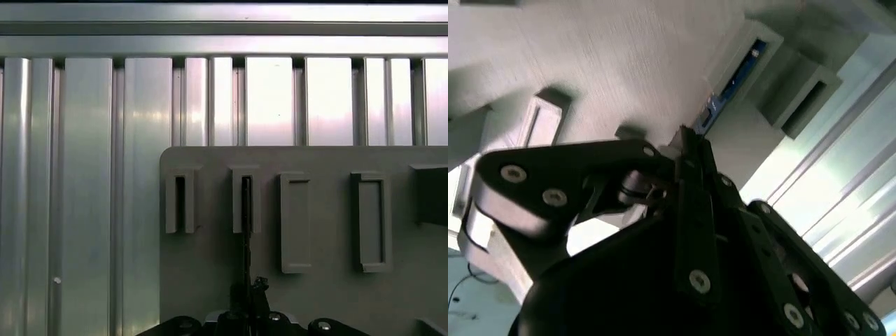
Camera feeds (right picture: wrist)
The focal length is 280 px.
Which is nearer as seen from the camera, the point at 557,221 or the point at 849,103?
the point at 557,221

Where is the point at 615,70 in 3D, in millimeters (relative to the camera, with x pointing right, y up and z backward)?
(-30, 51, -149)

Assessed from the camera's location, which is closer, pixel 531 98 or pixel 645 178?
pixel 645 178

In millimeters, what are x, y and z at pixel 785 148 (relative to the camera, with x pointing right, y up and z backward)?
(72, 11, -175)

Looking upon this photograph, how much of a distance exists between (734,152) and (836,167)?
72mm

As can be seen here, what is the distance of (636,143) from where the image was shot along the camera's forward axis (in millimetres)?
119

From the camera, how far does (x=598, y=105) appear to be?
0.159 meters

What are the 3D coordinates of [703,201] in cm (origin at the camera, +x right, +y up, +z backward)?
(1.1, -1.3, -9.7)

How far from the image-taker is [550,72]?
0.150 m

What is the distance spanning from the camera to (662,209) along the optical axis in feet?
0.324

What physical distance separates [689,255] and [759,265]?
0.074ft

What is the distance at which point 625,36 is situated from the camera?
0.140 metres

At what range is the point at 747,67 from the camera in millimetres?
123

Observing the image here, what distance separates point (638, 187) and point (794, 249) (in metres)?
0.064

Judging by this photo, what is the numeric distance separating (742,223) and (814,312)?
0.035 meters

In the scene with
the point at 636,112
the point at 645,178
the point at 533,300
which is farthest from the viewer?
the point at 636,112

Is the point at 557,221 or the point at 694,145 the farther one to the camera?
the point at 694,145

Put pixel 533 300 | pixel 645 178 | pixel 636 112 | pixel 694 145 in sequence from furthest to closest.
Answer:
pixel 636 112 > pixel 694 145 > pixel 645 178 > pixel 533 300

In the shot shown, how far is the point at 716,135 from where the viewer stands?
0.549 ft

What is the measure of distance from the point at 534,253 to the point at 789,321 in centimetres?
6.4

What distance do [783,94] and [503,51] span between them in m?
0.148

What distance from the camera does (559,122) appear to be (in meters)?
0.155

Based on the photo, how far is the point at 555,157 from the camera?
8.9 centimetres
